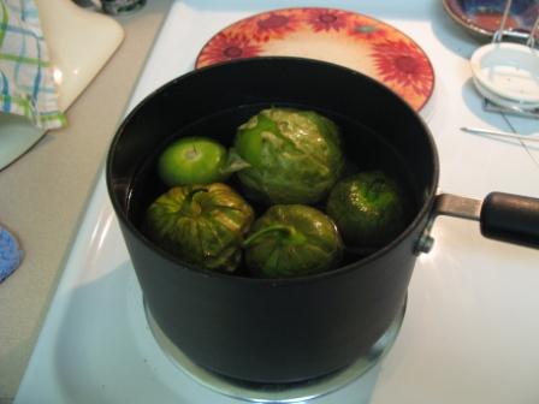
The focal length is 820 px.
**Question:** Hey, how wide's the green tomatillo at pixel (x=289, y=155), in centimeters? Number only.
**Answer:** 7.1

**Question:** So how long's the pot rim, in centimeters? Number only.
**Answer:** 17.7

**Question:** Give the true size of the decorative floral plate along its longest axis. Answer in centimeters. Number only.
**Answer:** 20.3

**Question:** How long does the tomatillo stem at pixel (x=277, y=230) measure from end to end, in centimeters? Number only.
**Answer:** 3.2

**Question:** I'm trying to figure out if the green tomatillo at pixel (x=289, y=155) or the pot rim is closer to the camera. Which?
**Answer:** pot rim

